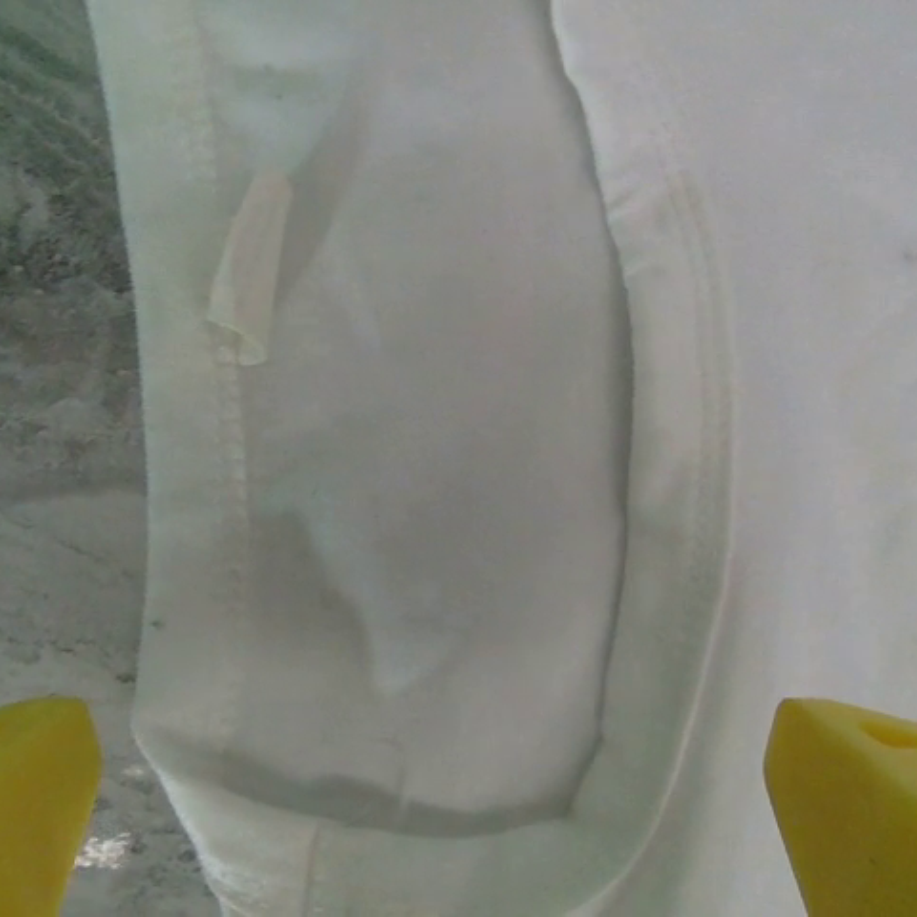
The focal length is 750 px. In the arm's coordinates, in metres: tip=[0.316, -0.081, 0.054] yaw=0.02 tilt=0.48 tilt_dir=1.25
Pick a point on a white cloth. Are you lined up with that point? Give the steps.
White cloth: at (476, 644)
Where the gripper would land: (392, 659)
Error right in the picture ≈ 0.015 m
Error up in the picture ≈ 0.002 m
Picture right, in the arm's axes = (cos(yaw), sin(yaw)) = (cos(0.02), sin(0.02)) = (1.000, 0.020)
Picture up, in the arm's axes = (-sin(yaw), cos(yaw)) = (-0.020, 1.000)
Move = error right × picture right + error up × picture up = 0.015 × (1.000, 0.020) + 0.002 × (-0.020, 1.000) = (0.015, 0.002) m
New position = tip + move = (0.316, -0.081) + (0.015, 0.002) = (0.331, -0.079) m
Length of the move = √(0.015² + 0.002²) = 0.015 m
Lined up (within 0.02 m)? 0.015 < 0.02, so yes
